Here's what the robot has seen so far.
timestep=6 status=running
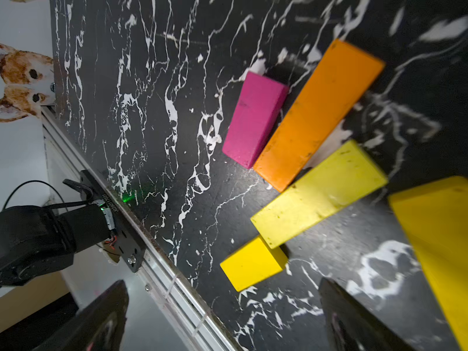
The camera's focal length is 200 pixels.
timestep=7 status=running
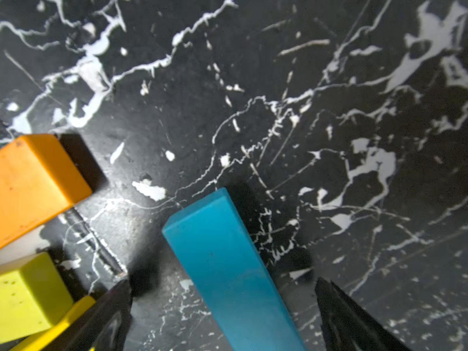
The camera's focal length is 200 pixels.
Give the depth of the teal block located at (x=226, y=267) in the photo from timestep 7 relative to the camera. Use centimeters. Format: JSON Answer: {"result_cm": 8.0}
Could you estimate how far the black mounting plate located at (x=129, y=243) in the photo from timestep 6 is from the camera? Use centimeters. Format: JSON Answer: {"result_cm": 30.4}
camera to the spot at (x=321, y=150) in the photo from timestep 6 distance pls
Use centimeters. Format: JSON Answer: {"result_cm": 13.8}
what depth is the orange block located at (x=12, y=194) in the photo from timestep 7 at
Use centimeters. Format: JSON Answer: {"result_cm": 7.0}
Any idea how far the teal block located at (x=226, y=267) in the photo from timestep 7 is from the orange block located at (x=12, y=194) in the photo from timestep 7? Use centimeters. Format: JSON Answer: {"result_cm": 8.6}
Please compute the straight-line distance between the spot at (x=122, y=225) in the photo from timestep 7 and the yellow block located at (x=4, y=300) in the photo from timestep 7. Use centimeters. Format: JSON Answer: {"result_cm": 5.4}
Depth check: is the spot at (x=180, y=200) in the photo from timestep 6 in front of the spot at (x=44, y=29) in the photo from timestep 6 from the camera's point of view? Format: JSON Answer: {"result": true}
